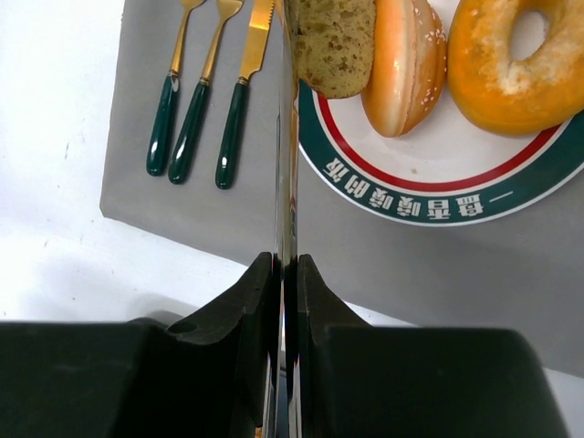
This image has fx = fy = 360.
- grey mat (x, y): (183, 202)
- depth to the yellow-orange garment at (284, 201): yellow-orange garment not found
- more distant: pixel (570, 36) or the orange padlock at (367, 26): not visible
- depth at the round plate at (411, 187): 9.2 inches
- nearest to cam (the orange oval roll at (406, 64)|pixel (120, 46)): the orange oval roll at (406, 64)
